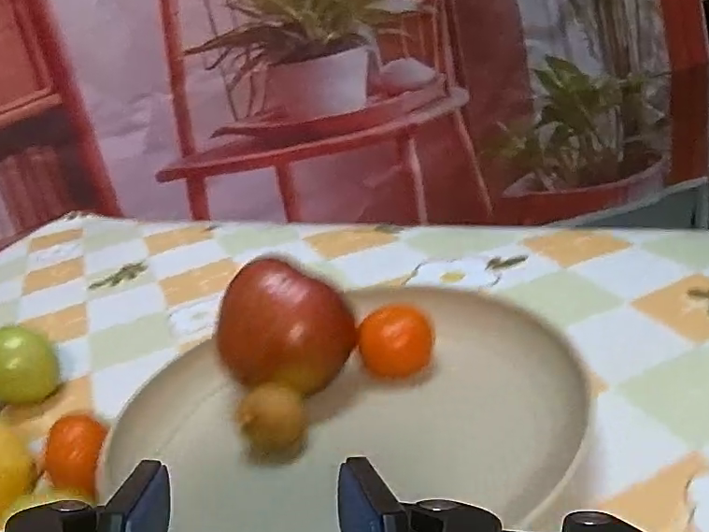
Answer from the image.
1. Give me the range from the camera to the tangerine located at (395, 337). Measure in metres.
About 0.305 metres.
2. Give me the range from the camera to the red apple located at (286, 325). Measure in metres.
About 0.291 metres.
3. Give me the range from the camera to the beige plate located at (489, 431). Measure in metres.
About 0.264 metres.
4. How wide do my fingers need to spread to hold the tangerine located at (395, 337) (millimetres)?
My estimate is 34 millimetres.
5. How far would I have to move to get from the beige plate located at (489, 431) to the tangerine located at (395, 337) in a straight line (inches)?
~2.5 inches
